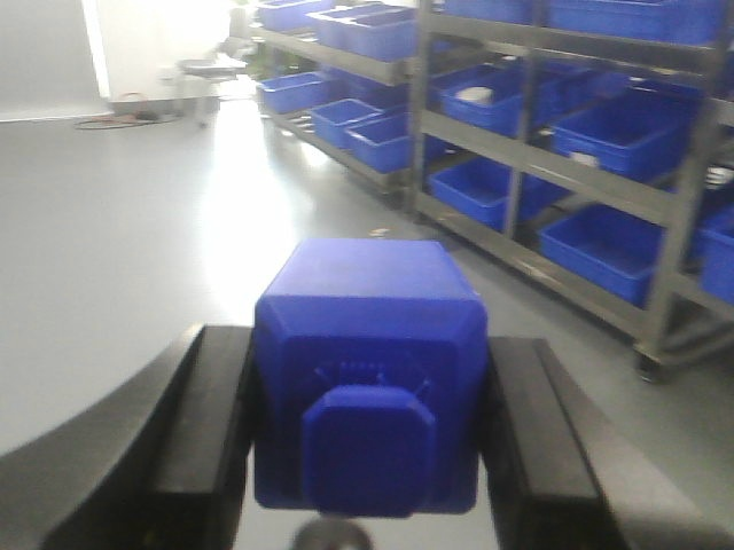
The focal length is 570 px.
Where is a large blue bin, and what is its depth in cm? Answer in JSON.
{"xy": [371, 337], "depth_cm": 8.9}
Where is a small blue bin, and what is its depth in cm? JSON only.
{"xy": [352, 109], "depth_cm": 333.4}
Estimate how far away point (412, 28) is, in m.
2.549
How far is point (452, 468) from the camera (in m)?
0.097
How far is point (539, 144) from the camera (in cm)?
203.0
